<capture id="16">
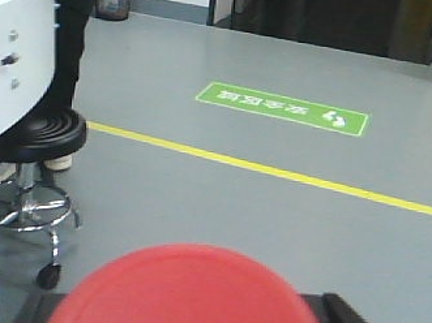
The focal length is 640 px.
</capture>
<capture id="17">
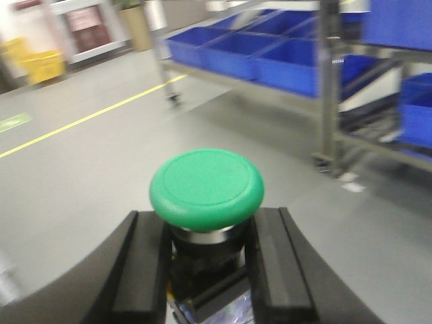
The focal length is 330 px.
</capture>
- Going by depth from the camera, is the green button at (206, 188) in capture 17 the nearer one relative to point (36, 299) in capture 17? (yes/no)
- No.
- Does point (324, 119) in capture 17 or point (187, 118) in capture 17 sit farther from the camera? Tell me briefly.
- The farther one is point (187, 118) in capture 17.
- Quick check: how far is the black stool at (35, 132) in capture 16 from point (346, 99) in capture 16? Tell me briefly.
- About 1.89 metres.
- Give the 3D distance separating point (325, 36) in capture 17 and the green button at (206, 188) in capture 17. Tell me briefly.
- ~1.35 metres
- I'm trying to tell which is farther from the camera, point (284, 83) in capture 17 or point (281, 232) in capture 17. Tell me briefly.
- My answer is point (284, 83) in capture 17.
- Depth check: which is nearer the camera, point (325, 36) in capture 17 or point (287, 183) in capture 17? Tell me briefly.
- Looks like point (325, 36) in capture 17.
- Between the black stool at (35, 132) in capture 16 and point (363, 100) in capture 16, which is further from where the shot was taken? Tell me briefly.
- Point (363, 100) in capture 16.
